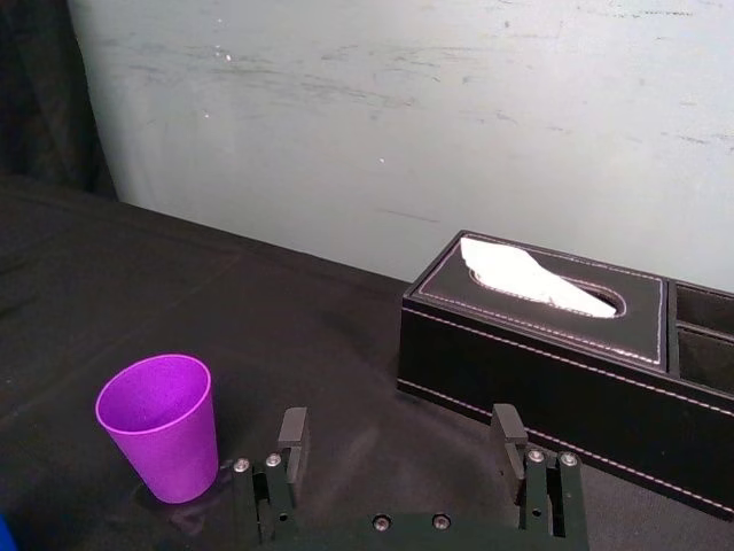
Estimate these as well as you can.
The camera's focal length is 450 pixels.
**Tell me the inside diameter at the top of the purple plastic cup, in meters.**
0.061 metres

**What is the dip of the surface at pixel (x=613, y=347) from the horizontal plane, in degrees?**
1 deg

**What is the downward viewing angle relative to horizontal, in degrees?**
32 deg

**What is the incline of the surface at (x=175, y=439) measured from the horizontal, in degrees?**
82 deg

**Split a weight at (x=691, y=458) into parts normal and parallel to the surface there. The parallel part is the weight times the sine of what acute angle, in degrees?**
90 deg

